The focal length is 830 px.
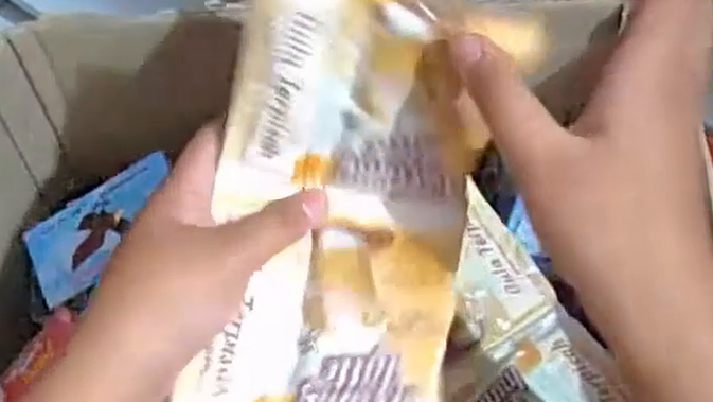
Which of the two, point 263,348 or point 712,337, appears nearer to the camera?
point 712,337

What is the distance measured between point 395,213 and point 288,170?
51mm

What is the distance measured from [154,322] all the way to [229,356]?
0.039m

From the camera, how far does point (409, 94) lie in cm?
34.2

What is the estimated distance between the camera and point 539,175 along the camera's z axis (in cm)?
30.5

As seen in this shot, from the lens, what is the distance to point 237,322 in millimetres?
348

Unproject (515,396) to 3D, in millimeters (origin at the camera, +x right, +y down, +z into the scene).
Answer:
(84, 104, 452)

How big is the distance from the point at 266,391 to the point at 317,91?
5.02 inches

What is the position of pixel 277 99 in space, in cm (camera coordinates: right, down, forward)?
(-3.3, -4.2, 34.0)

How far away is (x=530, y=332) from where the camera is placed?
0.479 m

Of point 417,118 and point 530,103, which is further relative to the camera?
point 417,118

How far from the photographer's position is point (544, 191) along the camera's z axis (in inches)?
12.04

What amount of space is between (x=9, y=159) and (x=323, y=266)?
24.1 cm

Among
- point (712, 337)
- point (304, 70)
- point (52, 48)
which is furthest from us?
point (52, 48)

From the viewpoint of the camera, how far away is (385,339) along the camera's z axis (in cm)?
34.8

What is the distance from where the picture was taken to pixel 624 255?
11.85 inches

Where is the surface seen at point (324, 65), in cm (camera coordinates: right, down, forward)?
(-1.3, -5.5, 33.4)

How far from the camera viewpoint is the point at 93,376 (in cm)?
31.0

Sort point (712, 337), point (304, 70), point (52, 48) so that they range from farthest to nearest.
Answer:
point (52, 48), point (304, 70), point (712, 337)

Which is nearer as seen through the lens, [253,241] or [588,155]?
[588,155]

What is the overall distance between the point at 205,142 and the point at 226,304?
7.3cm

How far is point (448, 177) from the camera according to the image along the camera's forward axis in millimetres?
362

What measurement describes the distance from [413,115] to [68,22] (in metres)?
0.234
